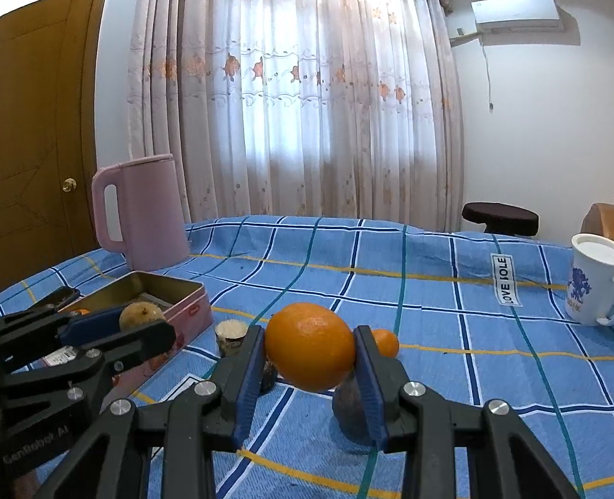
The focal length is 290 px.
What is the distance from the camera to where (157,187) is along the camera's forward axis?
1.565 ft

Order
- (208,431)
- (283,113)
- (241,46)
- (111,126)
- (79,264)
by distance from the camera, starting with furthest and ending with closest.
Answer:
(283,113) > (241,46) > (111,126) > (79,264) > (208,431)

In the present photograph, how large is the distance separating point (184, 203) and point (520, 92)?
256.3cm

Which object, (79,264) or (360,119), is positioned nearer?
(79,264)

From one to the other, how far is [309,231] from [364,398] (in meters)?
0.424

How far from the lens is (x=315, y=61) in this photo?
1.282 metres

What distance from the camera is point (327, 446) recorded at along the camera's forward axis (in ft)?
0.534

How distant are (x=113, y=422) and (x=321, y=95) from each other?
5.151ft

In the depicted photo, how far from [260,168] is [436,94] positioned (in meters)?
1.581

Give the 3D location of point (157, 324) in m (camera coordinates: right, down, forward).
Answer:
(-0.076, 0.038, 0.129)

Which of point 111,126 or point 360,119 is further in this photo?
point 360,119

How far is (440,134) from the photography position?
1954 millimetres

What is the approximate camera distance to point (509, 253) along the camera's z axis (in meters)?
0.357

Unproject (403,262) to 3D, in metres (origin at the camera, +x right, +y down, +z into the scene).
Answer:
(0.145, 0.019, 0.417)

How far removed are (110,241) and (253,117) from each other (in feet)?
3.101

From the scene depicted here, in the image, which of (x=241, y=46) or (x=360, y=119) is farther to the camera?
(x=360, y=119)

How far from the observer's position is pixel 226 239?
0.562 meters

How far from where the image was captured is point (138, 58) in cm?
79.1

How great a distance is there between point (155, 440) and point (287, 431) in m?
0.142

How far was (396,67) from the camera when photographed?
158.5 cm

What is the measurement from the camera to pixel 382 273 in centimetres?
41.7

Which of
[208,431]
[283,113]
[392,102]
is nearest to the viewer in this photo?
[208,431]

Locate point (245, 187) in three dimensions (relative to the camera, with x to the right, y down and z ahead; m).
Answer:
(-0.264, -0.269, 1.211)
